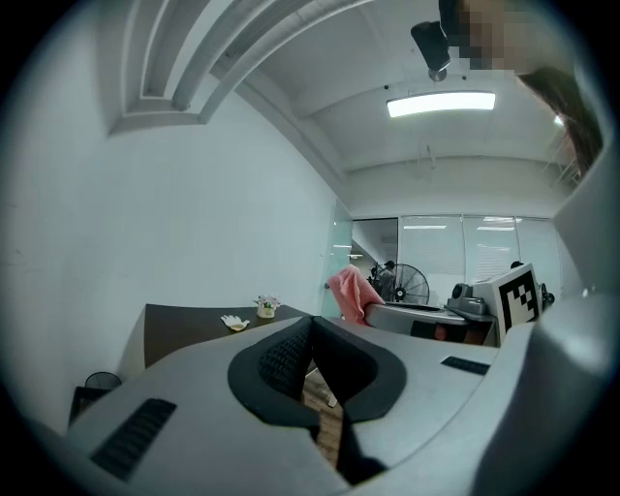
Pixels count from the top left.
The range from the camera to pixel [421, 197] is two hundred forty-one centimetres.
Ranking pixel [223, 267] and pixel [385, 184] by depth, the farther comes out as pixel [385, 184].
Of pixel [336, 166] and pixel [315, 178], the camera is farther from pixel [336, 166].
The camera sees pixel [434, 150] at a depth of two hundred four centimetres.
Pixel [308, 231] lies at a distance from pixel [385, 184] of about two hundred twenty-five centimetres.
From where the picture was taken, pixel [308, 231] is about one hundred ninety-two centimetres away.
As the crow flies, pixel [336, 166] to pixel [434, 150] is two hundred six centimetres.
